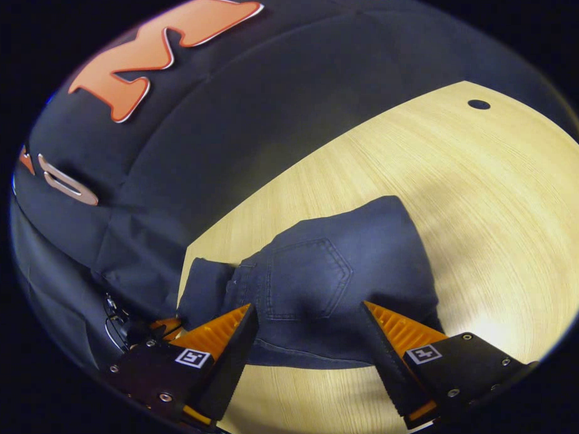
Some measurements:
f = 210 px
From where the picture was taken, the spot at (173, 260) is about 62.8 centimetres away.
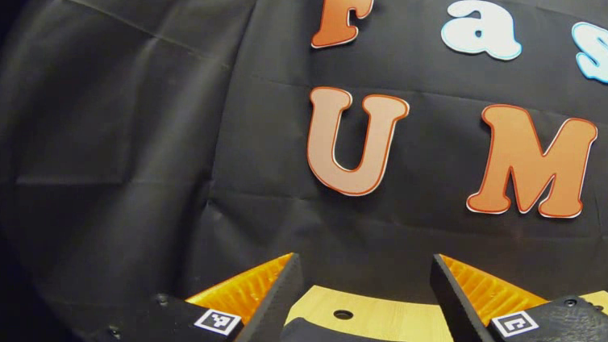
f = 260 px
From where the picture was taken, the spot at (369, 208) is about 67.8 centimetres away.
